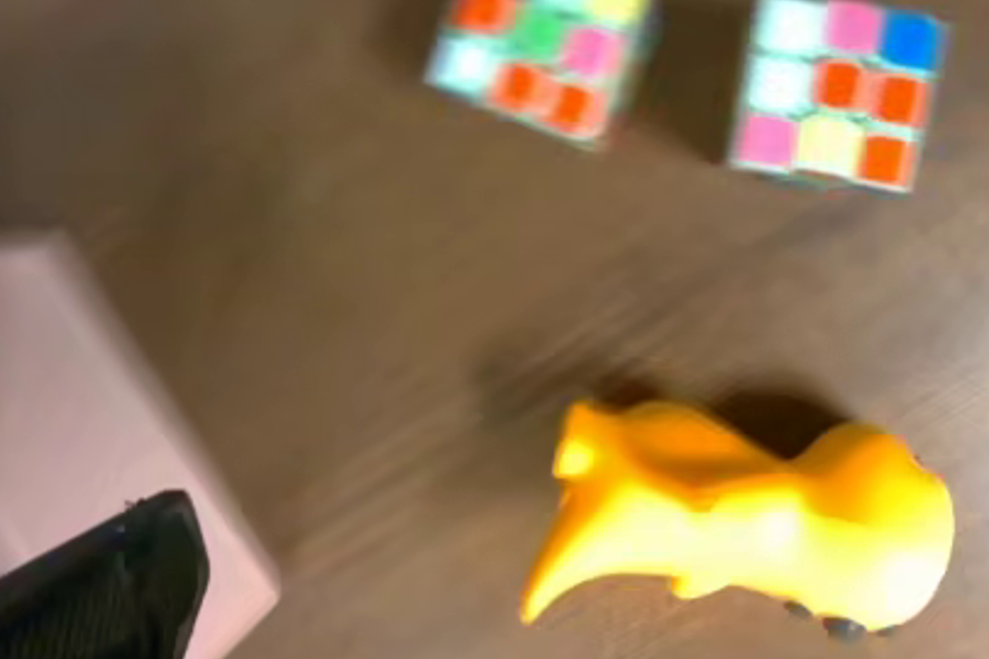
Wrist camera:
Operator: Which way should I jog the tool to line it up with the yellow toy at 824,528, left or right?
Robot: right
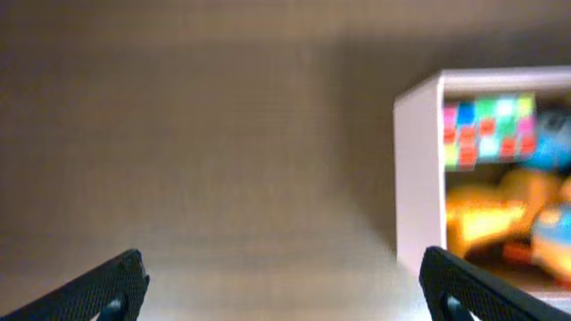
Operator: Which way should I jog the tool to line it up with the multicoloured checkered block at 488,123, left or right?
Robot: right
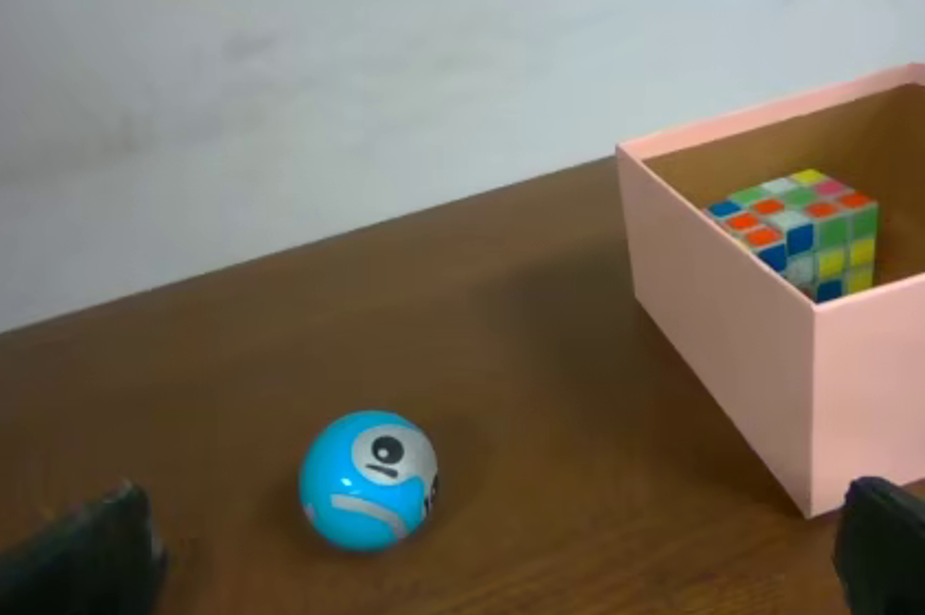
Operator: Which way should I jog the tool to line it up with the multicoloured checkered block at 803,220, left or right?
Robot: right
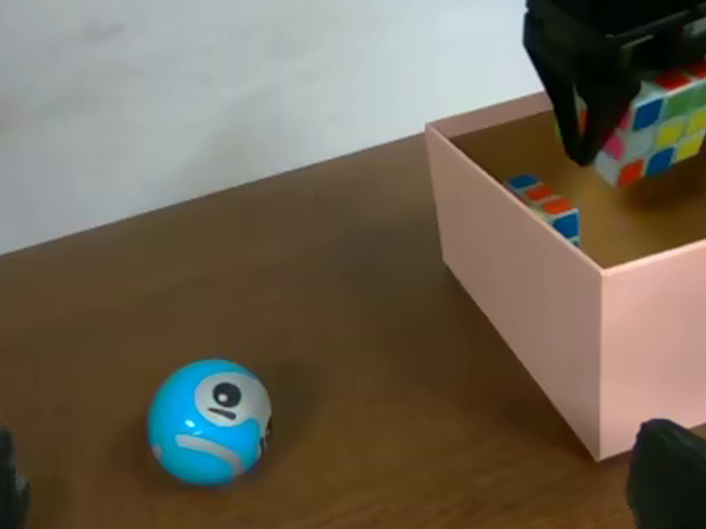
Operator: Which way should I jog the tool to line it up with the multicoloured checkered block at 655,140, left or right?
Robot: right
